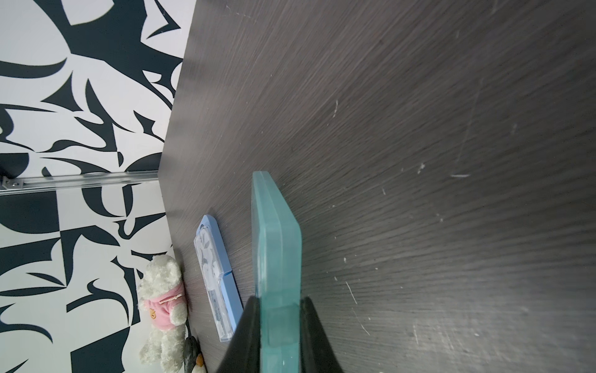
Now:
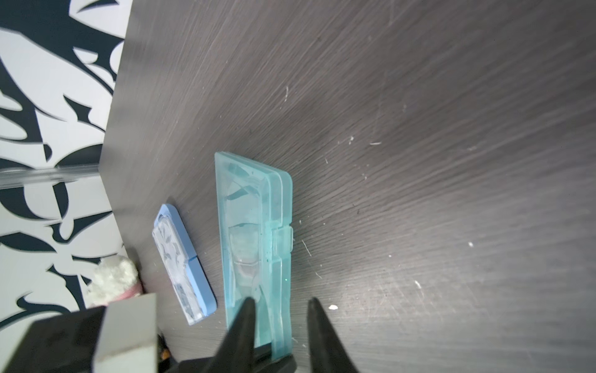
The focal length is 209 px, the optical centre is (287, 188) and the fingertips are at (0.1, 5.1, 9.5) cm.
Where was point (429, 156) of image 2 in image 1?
[557, 203]
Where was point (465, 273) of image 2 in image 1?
out of view
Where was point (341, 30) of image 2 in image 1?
[413, 28]
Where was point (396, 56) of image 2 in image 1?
[503, 54]
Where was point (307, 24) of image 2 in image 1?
[366, 25]
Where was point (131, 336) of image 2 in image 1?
out of view
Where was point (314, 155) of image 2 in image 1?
[367, 182]
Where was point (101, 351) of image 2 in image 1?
out of view
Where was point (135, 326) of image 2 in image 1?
out of view
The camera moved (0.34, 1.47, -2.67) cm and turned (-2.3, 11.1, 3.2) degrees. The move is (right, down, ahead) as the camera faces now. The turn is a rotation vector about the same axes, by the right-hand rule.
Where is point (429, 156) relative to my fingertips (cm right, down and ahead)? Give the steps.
In image 1: (557, 203)
Lens distortion: small
With the camera's turn undone = (557, 203) rotated by (2.3, -11.1, -3.2) degrees = (470, 181)
Disparity in x = 470 − 429 = 41 px
Pixels from centre = 470 − 287 = 183 px
Depth = (focal length × move right − pixels from centre × move ahead) ÷ disparity = (209 × 0.34 − 183 × (-2.67)) ÷ 41 = (71.06 − (-488.61)) ÷ 41 = 559.67 ÷ 41 = 13.7 cm
Right of the camera ≈ 9.3 cm
Down from the camera ≈ -1.9 cm
Offset = (right, down, depth) − fingertips = (9.3, -1.9, 13.7) − (0.1, 5.1, 9.5) = (9.2, -7.0, 4.2) cm
Between the fingers? no
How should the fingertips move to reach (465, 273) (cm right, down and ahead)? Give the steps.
In image 1: out of view, so can't triangulate
Estimated depth ≈ 13.0 cm
Right of the camera ≈ 11.1 cm
Down from the camera ≈ 5.0 cm
Offset = (right, down, depth) − fingertips = (11.1, 5.0, 13.0) − (0.1, 5.1, 9.5) = (11.0, -0.1, 3.5) cm
Between the fingers? no
